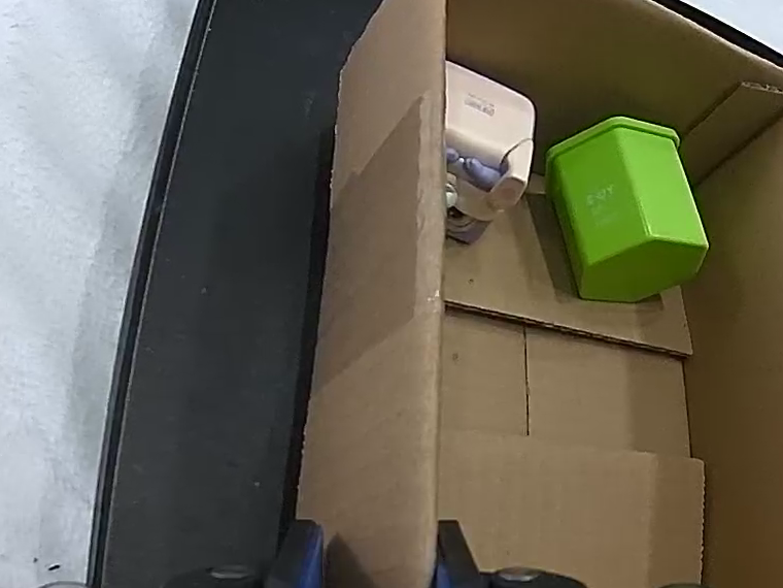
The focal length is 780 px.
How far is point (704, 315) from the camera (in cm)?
27.9
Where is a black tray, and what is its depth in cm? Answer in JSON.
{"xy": [182, 245], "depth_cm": 23.5}
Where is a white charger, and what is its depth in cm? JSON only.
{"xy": [486, 132], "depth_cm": 22.9}
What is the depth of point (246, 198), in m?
0.250
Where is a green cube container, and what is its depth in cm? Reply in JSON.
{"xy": [626, 219], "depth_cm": 24.2}
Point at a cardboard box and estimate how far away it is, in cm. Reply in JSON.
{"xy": [378, 328], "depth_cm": 16.9}
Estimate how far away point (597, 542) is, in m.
0.242
